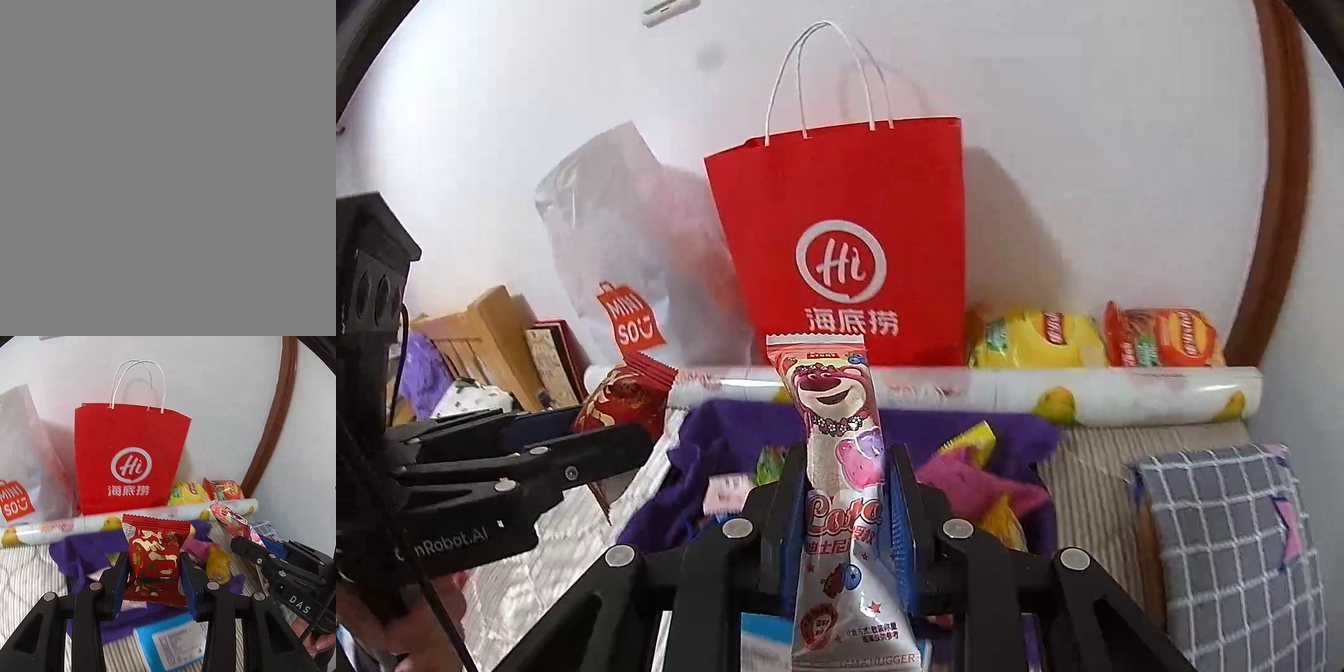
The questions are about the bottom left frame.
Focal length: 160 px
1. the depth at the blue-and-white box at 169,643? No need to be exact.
Approximately 16 cm.
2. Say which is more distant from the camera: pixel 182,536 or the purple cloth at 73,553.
The purple cloth at 73,553, by depth.
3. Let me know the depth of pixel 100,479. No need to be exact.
I'd say 31 cm.
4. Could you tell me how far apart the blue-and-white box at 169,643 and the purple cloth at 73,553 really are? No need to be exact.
Around 24 cm, point to point.
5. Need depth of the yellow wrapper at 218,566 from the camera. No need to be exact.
Approximately 27 cm.
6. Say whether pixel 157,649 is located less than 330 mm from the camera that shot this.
Yes
